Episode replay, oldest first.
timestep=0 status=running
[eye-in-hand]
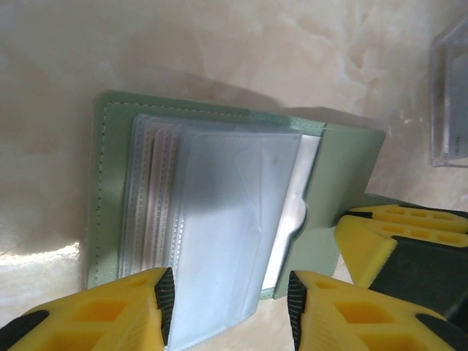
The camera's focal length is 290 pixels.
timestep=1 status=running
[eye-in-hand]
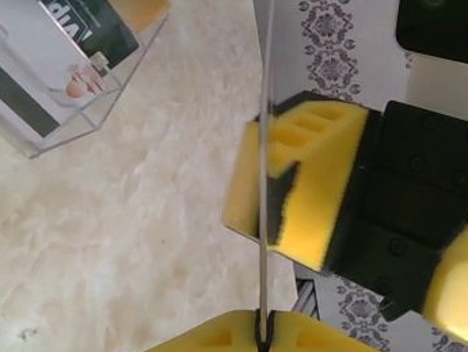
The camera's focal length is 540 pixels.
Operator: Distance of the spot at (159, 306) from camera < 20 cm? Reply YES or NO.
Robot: NO.
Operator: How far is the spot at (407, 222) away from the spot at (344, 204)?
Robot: 2.7 cm.
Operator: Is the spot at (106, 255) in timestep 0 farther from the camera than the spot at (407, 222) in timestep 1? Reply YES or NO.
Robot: NO.
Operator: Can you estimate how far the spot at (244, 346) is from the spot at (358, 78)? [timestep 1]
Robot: 66.0 cm.
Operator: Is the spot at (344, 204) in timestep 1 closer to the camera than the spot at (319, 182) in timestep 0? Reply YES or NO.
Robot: NO.
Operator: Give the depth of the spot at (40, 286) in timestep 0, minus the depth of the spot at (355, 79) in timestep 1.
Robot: -60.1 cm.
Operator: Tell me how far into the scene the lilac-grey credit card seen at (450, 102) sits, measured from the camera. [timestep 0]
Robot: 19.4 cm.
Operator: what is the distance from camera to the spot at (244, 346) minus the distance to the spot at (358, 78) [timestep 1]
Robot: -62.0 cm.
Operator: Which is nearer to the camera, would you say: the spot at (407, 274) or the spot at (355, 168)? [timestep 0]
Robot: The spot at (407, 274).
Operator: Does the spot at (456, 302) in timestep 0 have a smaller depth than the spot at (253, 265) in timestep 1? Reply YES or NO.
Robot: YES.
